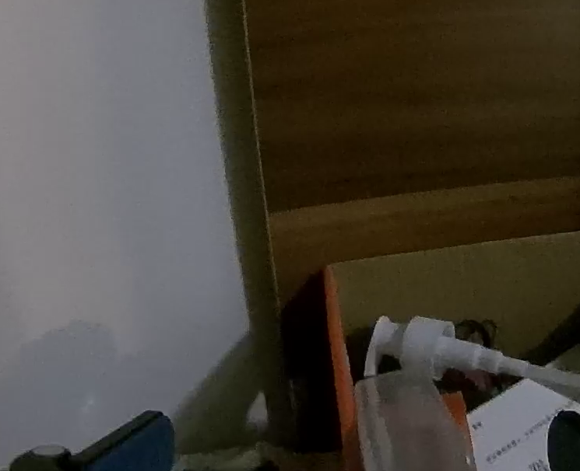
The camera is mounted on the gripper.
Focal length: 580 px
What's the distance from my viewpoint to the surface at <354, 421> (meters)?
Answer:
Relative to the camera, the surface at <354, 421> sits at a depth of 0.18 meters.
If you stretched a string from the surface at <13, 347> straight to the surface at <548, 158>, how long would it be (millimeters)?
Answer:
The vector from the surface at <13, 347> to the surface at <548, 158> has a length of 335 millimeters.
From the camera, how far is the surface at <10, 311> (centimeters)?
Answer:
The estimated depth of the surface at <10, 311> from the camera is 32 centimeters.
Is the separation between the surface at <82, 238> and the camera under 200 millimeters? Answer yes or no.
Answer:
No
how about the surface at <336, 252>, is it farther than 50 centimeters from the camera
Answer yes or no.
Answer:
No
